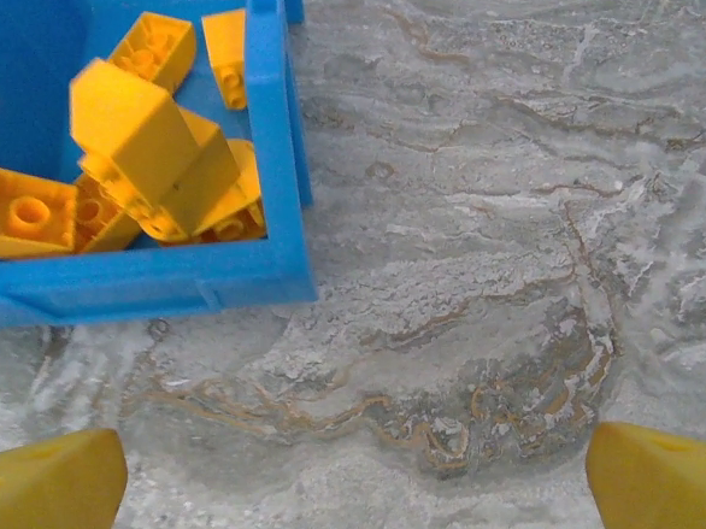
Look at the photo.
**Question:** Work out which of the spot at pixel [298, 460] and the tray wall seen at [271, 163] is closer to the camera.
A) the spot at pixel [298, 460]
B) the tray wall seen at [271, 163]
**Answer:** B

**Question:** Which one's nearer, the yellow-orange legos seen at [146, 145] or the spot at pixel [454, 289]?
A) the yellow-orange legos seen at [146, 145]
B) the spot at pixel [454, 289]
**Answer:** A

**Question:** the spot at pixel [233, 250] further than 78 millimeters from cam
A) No
B) Yes
**Answer:** B

**Question:** What's the z-distance of the spot at pixel [4, 398] from the camera?
A) 208 millimeters
B) 127 millimeters
C) 339 millimeters
**Answer:** A

